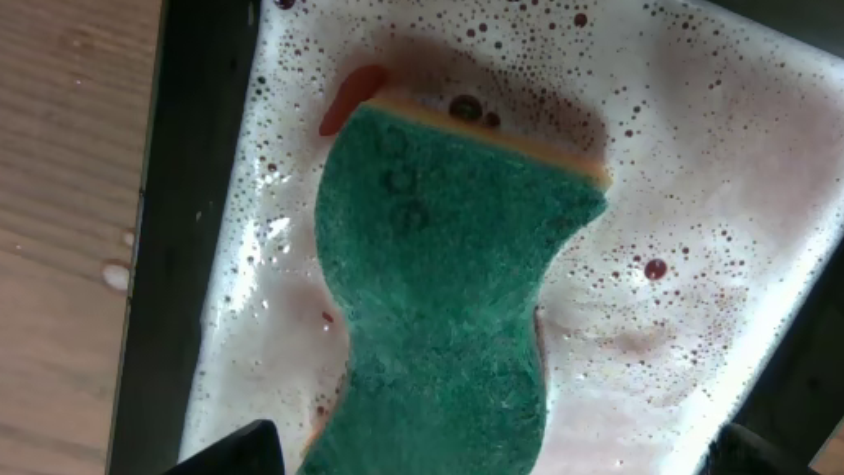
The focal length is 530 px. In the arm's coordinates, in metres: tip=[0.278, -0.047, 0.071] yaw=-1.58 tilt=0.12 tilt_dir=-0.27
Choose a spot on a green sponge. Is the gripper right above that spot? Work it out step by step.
Green sponge: pixel (453, 205)
Where the gripper would land: (485, 331)
Gap right in the picture ≈ -0.007 m
Gap up in the picture ≈ 0.035 m
Picture right, in the arm's axes = (cos(yaw), sin(yaw)) = (cos(-1.58), sin(-1.58)) = (-0.009, -1.000)
Picture up, in the arm's axes = (-sin(yaw), cos(yaw)) = (1.000, -0.009)
Move = gap right × picture right + gap up × picture up = -0.007 × (-0.009, -1.000) + 0.035 × (1.000, -0.009) = (0.035, 0.007) m
New position = tip + move = (0.278, -0.047) + (0.035, 0.007) = (0.313, -0.040) m
Distance to move = √(0.035² + 0.007²) = 0.036 m
Lined up (within 0.02 m)? 0.036 ≥ 0.02, so no
